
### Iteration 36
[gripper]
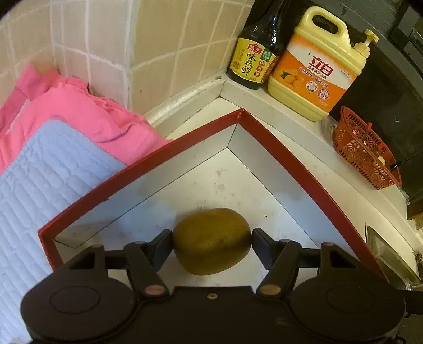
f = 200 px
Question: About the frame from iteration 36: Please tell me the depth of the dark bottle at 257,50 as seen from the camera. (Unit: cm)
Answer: 29.0 centimetres

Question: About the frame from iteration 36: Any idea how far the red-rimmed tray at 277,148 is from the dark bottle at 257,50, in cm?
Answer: 22.9 centimetres


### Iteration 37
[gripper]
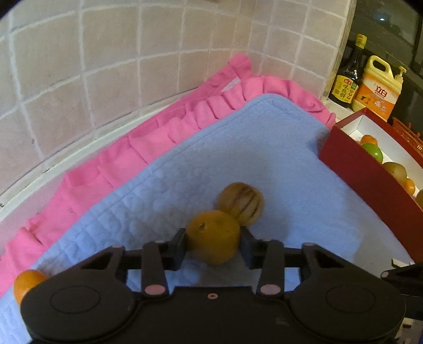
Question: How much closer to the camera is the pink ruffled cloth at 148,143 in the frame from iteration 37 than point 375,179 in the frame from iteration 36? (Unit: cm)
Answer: 8.2 centimetres

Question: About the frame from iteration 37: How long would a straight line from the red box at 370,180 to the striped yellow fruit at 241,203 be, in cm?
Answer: 21.2 centimetres

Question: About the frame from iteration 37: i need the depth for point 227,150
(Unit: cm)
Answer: 25.7 centimetres

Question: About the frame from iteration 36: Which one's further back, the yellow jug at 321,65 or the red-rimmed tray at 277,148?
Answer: the yellow jug

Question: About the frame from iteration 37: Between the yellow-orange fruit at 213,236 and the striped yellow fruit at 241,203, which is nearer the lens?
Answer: the yellow-orange fruit

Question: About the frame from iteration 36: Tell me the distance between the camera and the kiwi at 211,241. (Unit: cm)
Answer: 13.1 centimetres

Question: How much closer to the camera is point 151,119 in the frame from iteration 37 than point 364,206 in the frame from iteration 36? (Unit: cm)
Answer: 10.1 centimetres

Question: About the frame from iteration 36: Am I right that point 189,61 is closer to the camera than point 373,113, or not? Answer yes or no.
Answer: yes

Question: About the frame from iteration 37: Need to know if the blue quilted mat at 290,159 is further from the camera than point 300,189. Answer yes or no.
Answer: yes

